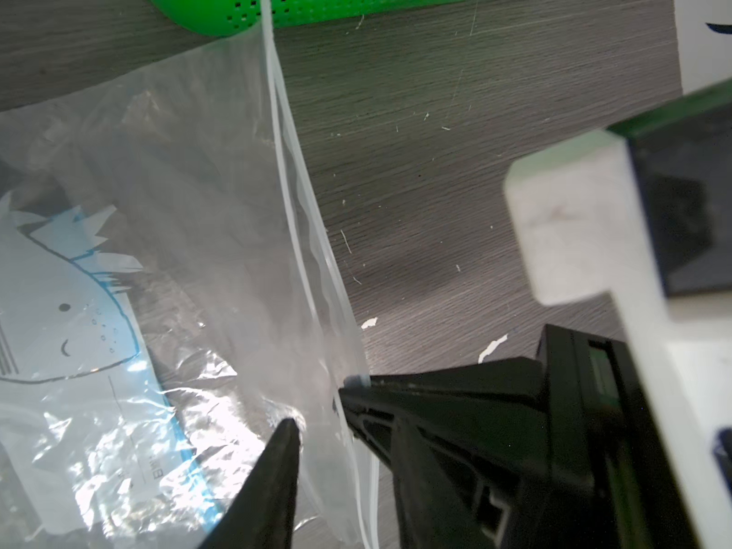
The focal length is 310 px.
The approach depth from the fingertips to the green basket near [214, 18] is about 14 centimetres.
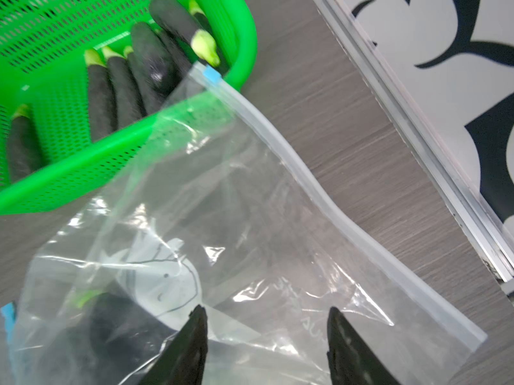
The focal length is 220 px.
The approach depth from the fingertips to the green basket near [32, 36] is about 27 centimetres.
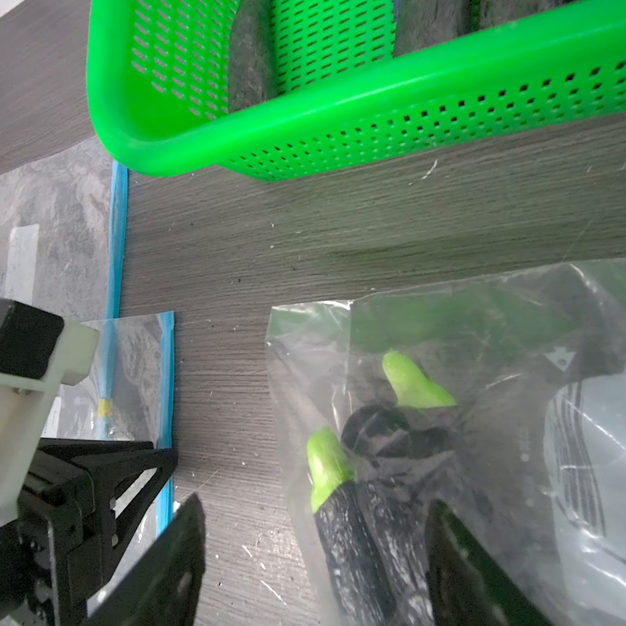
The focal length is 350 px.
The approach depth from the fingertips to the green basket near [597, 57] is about 5 centimetres.
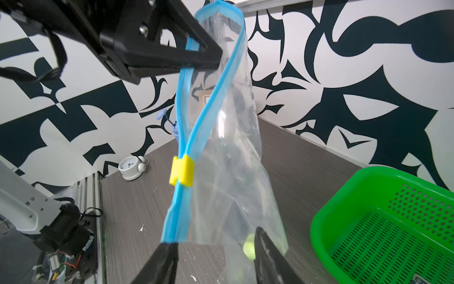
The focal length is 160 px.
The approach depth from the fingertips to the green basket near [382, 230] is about 16 centimetres.
